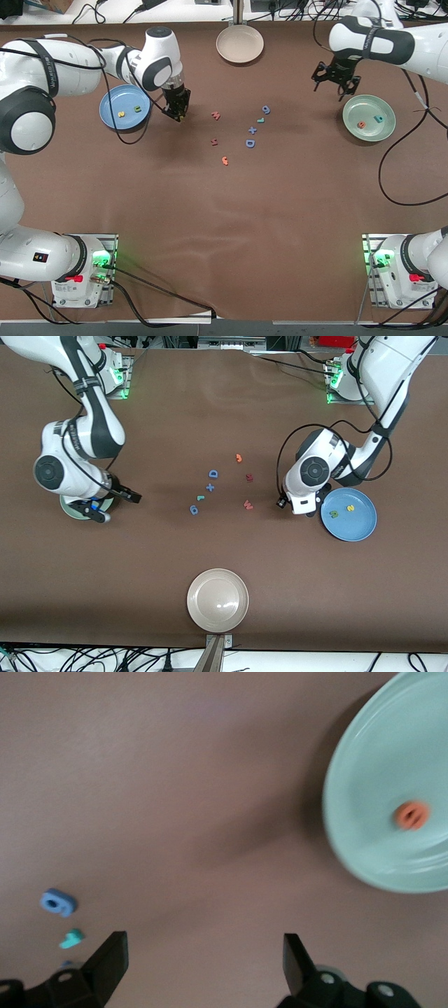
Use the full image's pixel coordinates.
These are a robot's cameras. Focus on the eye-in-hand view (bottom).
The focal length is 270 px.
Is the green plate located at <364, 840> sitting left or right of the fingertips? right
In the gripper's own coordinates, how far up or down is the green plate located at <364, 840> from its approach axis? up: 1.9 in
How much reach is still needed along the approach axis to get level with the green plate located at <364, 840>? around 3.8 in
